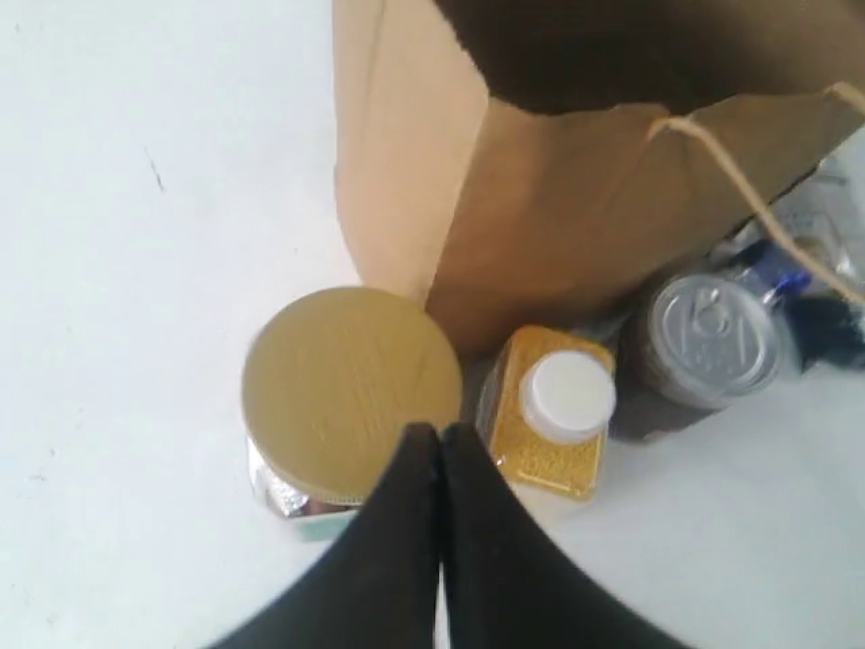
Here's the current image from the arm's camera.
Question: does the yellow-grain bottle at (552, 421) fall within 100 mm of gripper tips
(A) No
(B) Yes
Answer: A

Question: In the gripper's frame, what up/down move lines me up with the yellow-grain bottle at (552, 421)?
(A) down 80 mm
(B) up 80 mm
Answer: A

